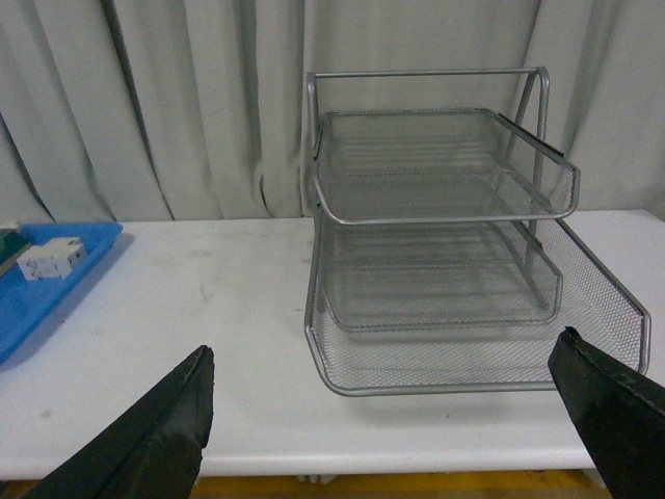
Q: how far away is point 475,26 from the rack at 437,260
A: 359 millimeters
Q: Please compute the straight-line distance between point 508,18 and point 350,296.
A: 485 millimeters
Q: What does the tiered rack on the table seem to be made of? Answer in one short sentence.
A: It seems to be made of silver metal mesh and wire.
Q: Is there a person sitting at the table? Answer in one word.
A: No
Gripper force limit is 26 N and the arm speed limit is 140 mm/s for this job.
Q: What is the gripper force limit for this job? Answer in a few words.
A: 26 N
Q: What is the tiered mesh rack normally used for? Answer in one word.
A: Storage
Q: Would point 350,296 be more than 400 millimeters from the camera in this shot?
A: Yes
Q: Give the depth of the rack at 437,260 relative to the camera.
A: 616 millimeters
